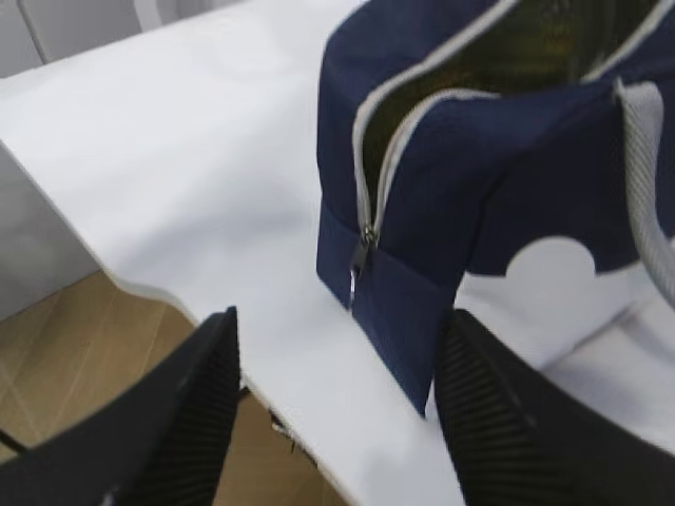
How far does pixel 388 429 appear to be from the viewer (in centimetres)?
33.5

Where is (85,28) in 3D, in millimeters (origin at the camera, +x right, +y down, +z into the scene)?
(-529, -427, 1087)

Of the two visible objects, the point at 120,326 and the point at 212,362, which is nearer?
the point at 212,362

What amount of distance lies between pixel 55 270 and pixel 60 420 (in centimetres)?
40.0

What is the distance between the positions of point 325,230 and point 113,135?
355 millimetres

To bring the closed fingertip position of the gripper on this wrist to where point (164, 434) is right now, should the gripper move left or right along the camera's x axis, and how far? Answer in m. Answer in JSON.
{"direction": "left", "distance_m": 0.023}

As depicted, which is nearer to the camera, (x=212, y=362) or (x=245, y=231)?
(x=212, y=362)

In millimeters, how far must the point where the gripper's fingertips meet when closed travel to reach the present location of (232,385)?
25

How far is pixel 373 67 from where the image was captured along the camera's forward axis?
27.0cm

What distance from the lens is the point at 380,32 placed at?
28.1 centimetres

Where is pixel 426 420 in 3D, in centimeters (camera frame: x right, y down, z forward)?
(5.7, 12.2, 33.9)

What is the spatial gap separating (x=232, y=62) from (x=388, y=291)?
20.08 inches

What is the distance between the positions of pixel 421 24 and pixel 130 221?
33.1 centimetres

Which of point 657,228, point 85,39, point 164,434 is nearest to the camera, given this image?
point 164,434

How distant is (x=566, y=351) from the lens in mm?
366

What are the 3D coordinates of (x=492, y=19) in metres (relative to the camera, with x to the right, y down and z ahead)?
(0.078, -0.110, 0.267)

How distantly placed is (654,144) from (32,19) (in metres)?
1.154

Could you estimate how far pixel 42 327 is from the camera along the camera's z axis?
4.420 feet

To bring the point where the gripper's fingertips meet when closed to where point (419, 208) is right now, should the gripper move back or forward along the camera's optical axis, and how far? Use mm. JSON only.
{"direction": "forward", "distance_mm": 134}

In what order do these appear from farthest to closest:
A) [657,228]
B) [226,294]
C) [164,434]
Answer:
[226,294]
[657,228]
[164,434]

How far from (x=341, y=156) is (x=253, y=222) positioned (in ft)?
0.698

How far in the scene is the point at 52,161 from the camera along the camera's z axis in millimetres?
550

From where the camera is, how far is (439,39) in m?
0.266

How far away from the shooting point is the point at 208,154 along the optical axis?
1.828 feet

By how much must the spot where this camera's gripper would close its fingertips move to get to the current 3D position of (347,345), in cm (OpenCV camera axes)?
(0.7, 5.7, 26.1)

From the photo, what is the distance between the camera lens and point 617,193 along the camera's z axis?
0.222 m
